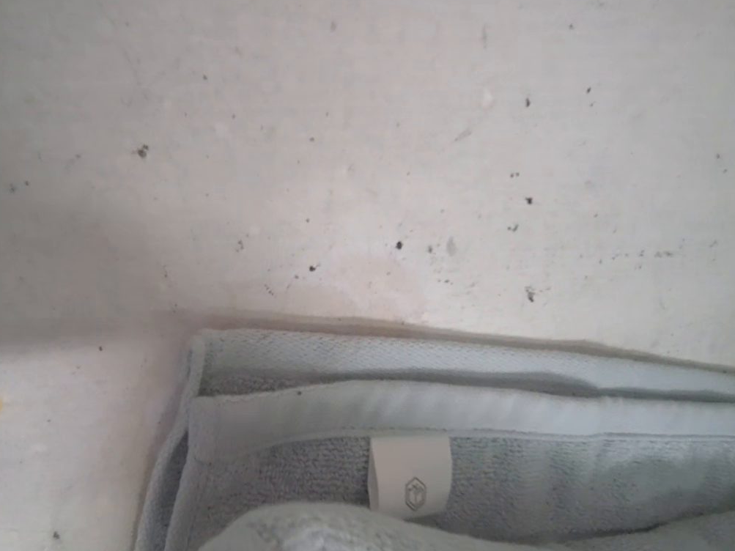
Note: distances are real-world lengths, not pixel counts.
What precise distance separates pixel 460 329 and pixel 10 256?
13.5 centimetres

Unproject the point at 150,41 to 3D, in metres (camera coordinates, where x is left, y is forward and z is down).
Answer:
(0.052, 0.114, -0.052)

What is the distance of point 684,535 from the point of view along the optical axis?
0.716 ft

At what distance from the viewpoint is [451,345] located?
0.169 meters

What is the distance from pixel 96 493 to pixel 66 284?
0.178ft

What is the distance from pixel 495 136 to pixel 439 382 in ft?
0.245

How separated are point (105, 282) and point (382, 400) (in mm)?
86

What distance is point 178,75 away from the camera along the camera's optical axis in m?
0.118

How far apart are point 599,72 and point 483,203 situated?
59mm

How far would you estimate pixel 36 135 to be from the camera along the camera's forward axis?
103 mm

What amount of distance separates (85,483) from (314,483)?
65mm

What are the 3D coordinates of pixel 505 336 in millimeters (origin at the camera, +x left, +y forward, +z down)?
(-46, 184, 21)

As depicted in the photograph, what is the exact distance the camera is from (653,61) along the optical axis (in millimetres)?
200

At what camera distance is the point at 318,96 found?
5.40 inches

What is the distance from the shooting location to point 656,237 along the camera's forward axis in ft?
0.709

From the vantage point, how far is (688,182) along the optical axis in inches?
8.68

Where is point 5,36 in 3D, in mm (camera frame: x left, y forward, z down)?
(79, 98, -49)

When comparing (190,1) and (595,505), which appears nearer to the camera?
(190,1)

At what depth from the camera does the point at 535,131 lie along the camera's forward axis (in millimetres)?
178

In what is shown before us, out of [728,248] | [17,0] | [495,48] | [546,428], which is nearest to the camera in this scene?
[17,0]

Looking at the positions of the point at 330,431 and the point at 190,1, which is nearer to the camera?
the point at 190,1

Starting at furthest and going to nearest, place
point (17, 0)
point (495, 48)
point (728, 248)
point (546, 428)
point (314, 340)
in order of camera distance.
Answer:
point (728, 248)
point (546, 428)
point (495, 48)
point (314, 340)
point (17, 0)

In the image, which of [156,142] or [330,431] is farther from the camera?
[330,431]
